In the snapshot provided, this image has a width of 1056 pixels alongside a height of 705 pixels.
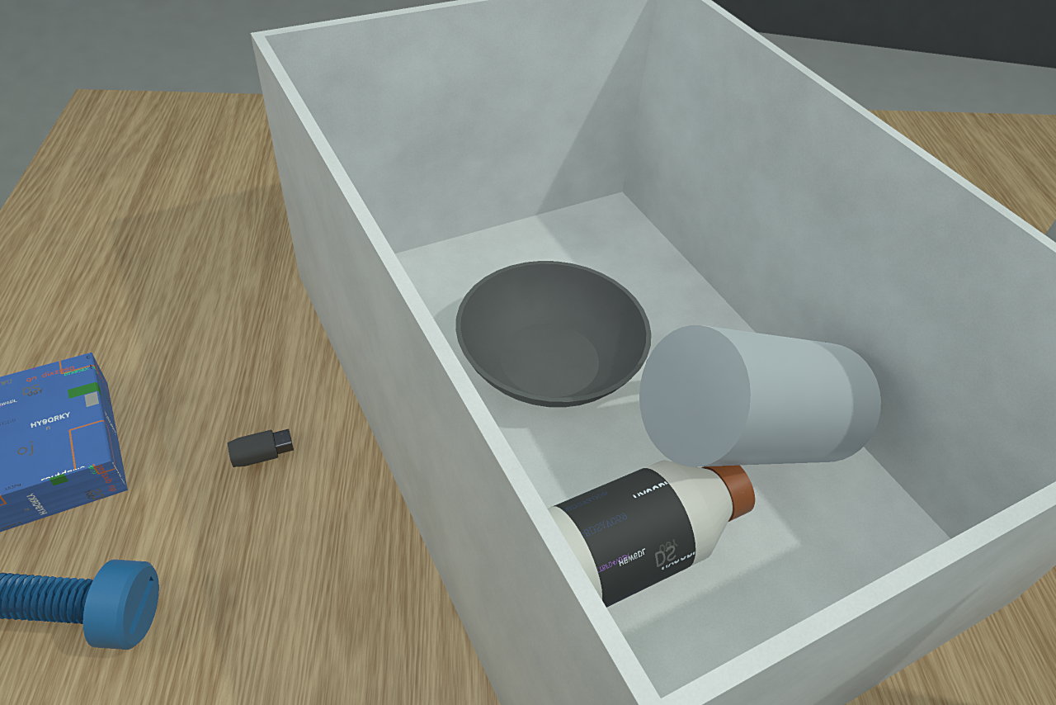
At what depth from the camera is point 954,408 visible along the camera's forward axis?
396 millimetres

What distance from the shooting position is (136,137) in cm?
63.2

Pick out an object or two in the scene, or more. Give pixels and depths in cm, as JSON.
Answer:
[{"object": "plug", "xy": [259, 447], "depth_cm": 42.6}, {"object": "mug", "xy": [756, 399], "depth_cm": 34.5}]

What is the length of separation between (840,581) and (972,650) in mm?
67

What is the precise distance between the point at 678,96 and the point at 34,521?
44.8cm

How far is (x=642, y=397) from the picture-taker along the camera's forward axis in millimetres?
392

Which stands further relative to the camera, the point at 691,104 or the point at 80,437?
the point at 691,104

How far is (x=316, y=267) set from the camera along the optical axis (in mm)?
452

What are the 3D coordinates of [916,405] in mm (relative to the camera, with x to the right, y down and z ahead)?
(205, 28, 418)

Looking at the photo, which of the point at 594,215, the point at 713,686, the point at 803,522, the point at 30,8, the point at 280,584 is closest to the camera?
the point at 713,686

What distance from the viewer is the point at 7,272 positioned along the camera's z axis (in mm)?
520

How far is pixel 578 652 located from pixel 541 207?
41.2 cm

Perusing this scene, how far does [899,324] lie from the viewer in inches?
16.20

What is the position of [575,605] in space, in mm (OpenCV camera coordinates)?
(13, 69, 214)

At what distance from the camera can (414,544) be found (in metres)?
0.406

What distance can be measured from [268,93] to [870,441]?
1.266 feet

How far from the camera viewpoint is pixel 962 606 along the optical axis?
1.027 feet
